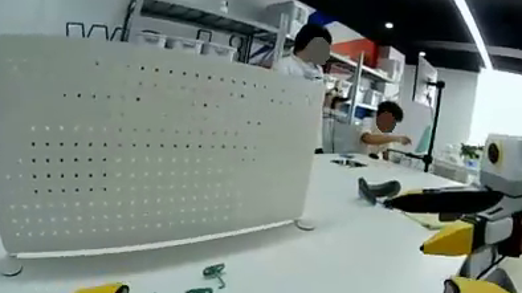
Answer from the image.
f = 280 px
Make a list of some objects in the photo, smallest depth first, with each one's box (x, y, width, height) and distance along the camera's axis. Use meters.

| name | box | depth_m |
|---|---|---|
| green metal hook | [203, 264, 24, 25] | 0.452 |
| green potted plant | [460, 143, 24, 25] | 3.355 |

